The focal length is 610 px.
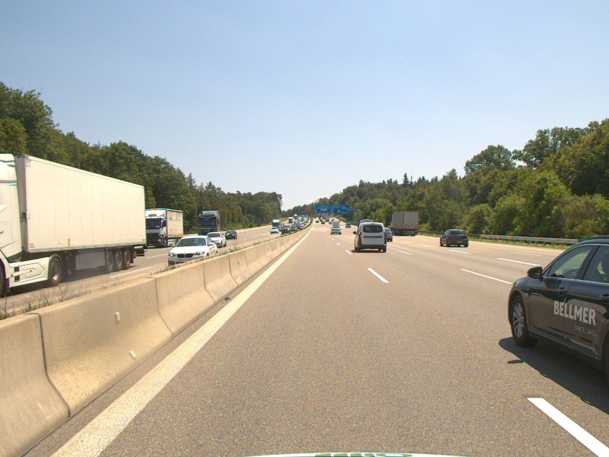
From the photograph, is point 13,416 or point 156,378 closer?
point 13,416

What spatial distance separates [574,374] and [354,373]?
2.33m

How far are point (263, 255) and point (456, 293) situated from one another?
11.3 metres

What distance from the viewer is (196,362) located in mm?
7022

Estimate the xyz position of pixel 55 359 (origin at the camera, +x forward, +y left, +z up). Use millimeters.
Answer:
(5034, 2001, -1005)

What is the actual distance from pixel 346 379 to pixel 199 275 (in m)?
5.74

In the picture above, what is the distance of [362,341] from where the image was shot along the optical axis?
8.31m

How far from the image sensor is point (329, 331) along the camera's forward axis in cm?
907

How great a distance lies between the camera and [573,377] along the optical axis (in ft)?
20.4

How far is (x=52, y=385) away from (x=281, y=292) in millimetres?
9639

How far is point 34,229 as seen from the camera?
1964cm

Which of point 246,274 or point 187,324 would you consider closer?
point 187,324

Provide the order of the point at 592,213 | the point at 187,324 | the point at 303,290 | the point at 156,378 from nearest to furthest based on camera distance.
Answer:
the point at 156,378, the point at 187,324, the point at 303,290, the point at 592,213

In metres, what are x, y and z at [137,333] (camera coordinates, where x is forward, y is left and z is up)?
(7.27, 1.94, -1.16)

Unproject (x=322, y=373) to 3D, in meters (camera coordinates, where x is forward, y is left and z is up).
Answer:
(6.47, -0.19, -1.45)

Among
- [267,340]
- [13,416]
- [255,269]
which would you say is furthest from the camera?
[255,269]

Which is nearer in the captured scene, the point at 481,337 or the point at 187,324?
the point at 481,337

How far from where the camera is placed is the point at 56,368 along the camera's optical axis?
5.16 meters

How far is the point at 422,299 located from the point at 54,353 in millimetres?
9290

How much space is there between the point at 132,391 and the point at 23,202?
15.2 metres

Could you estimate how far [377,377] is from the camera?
6.28 metres

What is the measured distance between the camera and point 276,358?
7332 mm

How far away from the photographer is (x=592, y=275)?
19.8 ft
